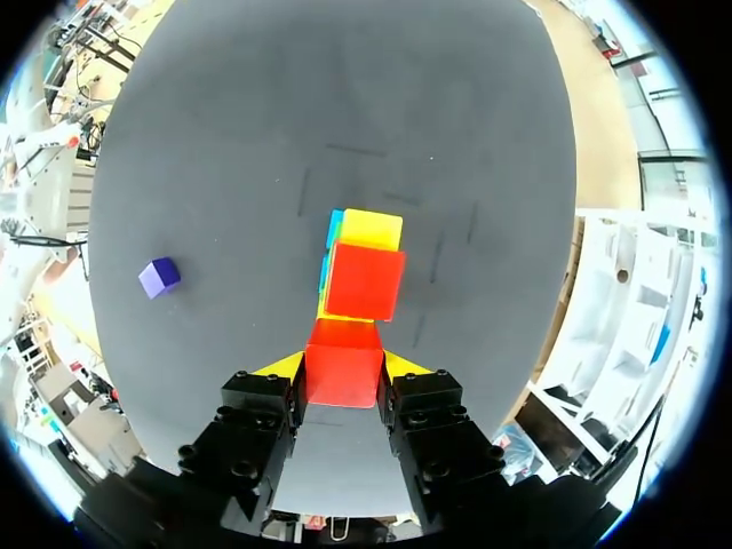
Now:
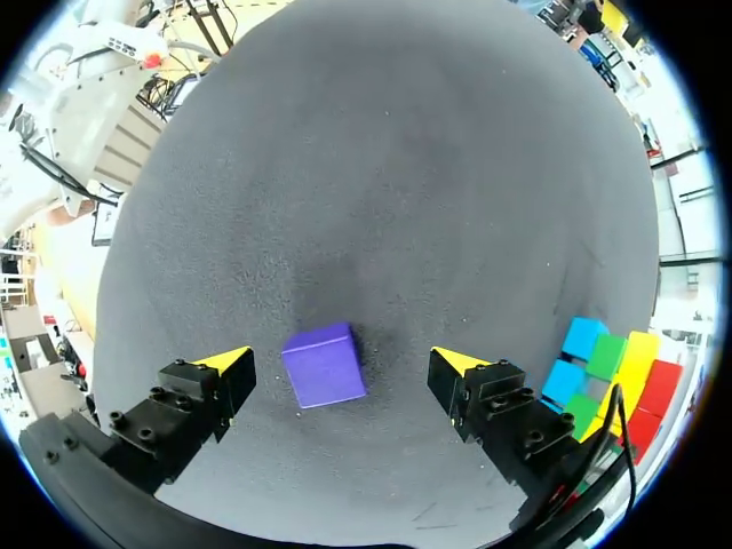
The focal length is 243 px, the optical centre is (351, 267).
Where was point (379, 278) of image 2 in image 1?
[175, 235]
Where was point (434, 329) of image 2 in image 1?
[202, 251]
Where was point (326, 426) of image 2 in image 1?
[182, 318]
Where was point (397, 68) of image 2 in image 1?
[172, 112]
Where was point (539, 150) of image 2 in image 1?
[262, 105]
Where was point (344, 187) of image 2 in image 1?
[156, 199]
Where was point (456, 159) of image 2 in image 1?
[197, 156]
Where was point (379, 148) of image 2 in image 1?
[165, 172]
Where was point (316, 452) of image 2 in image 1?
[186, 338]
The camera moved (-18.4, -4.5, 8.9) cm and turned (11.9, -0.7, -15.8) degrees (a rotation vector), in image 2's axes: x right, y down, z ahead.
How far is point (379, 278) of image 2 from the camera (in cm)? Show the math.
Match in image 1: (175, 235)
Lens distortion: too large to triangulate
Depth ≈ 12.1 cm
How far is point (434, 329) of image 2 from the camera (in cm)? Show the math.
Match in image 1: (202, 251)
Lens distortion: too large to triangulate
Depth ≈ 12.0 cm
